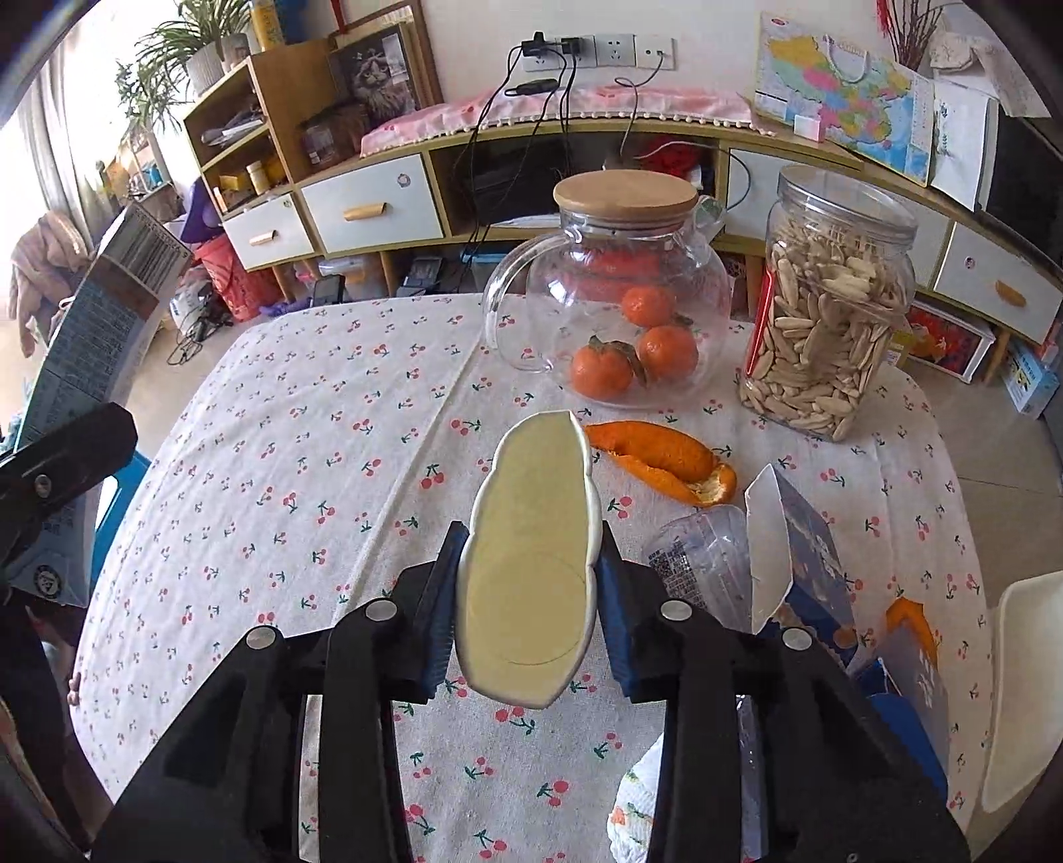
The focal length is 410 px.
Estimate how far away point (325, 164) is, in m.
0.757
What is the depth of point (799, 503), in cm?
16.5
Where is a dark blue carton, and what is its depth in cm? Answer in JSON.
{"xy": [811, 565], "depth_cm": 12.6}
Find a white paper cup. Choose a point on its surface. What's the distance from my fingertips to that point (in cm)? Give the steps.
Where the fingertips would meet: at (535, 546), depth: about 12.9 cm
White paper cup: at (532, 565), depth: about 10.1 cm
Ahead = object depth - fingertip depth = 10.1 - 12.9 = -2.8 cm
Right of the fingertips: about -0.1 cm
Down from the fingertips: about -0.3 cm
Distance = sqrt(ahead^2 + right^2 + down^2) = sqrt((-2.8)^2 + (-0.1)^2 + (-0.3)^2) = 2.8 cm
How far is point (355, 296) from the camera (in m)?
1.006
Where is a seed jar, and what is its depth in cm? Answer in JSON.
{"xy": [831, 319], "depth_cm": 16.7}
